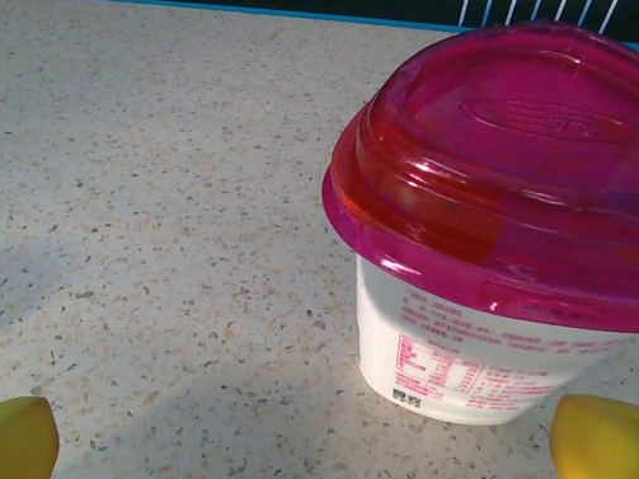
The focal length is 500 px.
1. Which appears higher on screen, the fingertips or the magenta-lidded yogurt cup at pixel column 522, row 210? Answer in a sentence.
The magenta-lidded yogurt cup at pixel column 522, row 210 is higher in the image.
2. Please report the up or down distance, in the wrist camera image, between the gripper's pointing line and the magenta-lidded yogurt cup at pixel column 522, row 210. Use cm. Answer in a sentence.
Shift 3.4 centimetres up to line up.
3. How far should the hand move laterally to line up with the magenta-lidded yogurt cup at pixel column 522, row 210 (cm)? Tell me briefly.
4.3 centimetres to the right, more or less.
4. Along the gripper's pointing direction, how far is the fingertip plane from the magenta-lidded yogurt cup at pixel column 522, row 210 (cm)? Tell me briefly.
2.2 centimetres from the fingertips.
